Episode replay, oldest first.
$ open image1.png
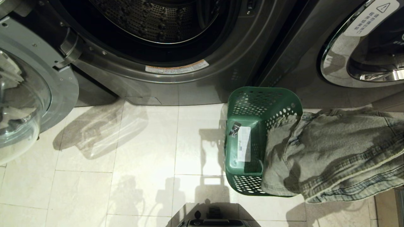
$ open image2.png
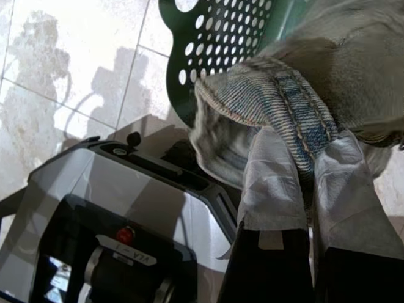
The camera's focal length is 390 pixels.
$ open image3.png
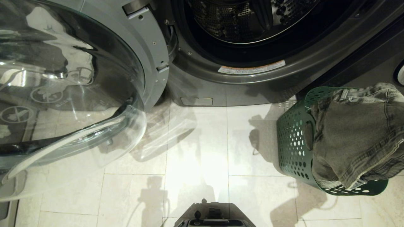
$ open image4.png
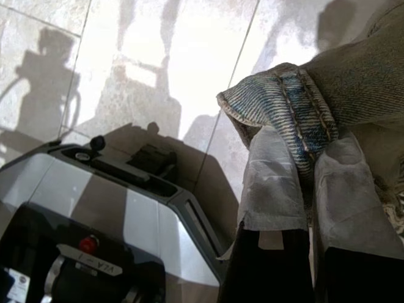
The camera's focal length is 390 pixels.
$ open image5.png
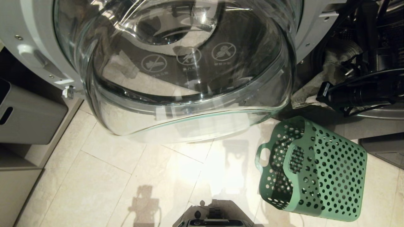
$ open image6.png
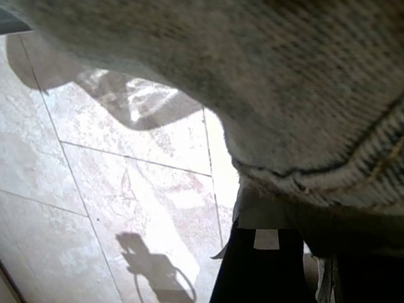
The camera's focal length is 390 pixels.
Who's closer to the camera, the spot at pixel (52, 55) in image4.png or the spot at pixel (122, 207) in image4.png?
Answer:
The spot at pixel (122, 207) in image4.png.
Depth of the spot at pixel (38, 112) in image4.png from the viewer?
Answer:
Approx. 97.1 centimetres.
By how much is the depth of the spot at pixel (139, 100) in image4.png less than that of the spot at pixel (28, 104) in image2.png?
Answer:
18.5 centimetres.
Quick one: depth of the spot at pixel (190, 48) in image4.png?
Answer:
Approx. 81.6 centimetres.
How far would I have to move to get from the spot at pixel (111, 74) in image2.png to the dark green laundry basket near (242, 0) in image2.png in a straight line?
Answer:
Approx. 43.0 centimetres.
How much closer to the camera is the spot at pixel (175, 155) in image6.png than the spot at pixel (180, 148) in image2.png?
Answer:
12.3 centimetres.
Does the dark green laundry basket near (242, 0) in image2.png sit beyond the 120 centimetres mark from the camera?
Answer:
No.
